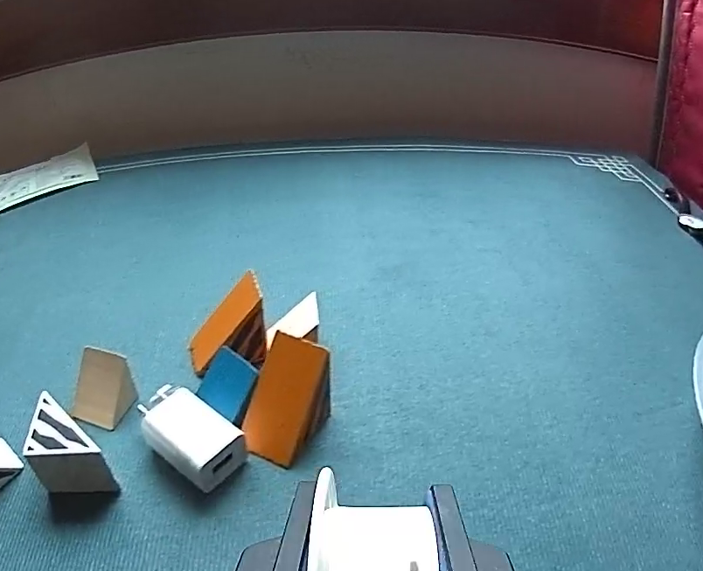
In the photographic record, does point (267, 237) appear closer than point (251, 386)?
No

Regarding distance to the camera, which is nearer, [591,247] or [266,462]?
[266,462]

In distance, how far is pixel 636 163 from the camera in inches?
23.05

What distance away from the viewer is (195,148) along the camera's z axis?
0.576 meters

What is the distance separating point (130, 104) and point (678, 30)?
2.122 feet

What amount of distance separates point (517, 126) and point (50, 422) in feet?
1.987

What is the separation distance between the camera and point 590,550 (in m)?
0.194

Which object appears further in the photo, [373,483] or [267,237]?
[267,237]

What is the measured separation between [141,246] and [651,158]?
0.580m

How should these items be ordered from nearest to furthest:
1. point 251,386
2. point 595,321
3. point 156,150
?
1. point 251,386
2. point 595,321
3. point 156,150

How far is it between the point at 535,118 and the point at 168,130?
45.1 cm

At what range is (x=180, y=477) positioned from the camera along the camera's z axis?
228 mm

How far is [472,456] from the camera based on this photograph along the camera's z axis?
9.43 inches

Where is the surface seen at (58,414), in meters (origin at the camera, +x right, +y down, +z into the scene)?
(-0.137, 0.056, 0.219)

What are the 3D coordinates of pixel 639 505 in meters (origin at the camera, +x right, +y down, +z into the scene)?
(0.135, 0.100, 0.210)

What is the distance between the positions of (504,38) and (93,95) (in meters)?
0.498

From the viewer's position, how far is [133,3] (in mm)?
534

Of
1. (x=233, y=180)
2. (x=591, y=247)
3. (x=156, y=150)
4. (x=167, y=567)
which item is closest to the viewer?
(x=167, y=567)

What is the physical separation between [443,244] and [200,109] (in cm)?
36.9

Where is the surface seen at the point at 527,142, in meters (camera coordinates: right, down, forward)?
(0.207, -0.175, 0.606)

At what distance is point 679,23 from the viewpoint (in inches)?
18.96

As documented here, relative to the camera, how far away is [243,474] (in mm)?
231

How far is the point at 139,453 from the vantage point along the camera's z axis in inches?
9.42
